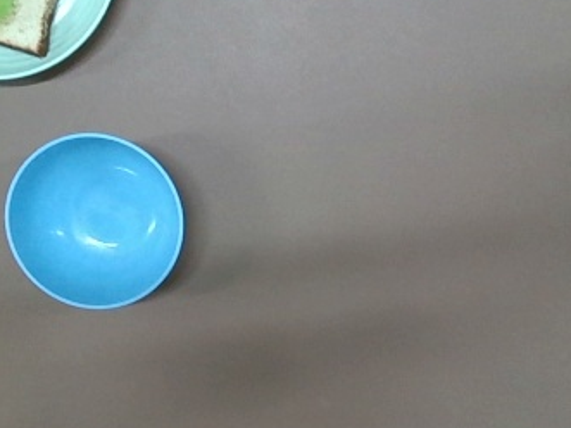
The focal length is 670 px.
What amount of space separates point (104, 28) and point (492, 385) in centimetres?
44.4

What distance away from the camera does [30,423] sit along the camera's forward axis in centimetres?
58.1

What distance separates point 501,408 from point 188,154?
349 mm

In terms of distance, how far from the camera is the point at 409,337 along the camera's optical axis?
1.885ft

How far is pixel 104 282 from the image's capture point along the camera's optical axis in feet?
1.77

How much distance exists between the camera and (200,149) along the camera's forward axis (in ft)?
1.80

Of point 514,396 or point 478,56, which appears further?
point 514,396

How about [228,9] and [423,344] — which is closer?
[228,9]

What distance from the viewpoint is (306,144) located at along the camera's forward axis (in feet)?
1.80

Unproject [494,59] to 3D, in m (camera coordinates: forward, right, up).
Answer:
(0.543, 0.168, 0.124)

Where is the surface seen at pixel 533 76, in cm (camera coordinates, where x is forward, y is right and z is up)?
(54.5, 20.1, 11.1)

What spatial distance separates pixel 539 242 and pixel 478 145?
9.8 centimetres

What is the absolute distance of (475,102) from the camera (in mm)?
547

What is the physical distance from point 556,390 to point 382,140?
0.27 meters

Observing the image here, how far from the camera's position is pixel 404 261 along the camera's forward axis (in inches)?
22.25

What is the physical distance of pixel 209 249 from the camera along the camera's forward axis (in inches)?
22.10

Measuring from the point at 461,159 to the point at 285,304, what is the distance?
190 millimetres

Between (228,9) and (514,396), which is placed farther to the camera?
(514,396)

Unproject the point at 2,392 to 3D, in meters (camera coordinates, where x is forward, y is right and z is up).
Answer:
(0.577, -0.248, -0.156)

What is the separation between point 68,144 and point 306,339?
0.827 feet

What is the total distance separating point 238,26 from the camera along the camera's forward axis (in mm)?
536
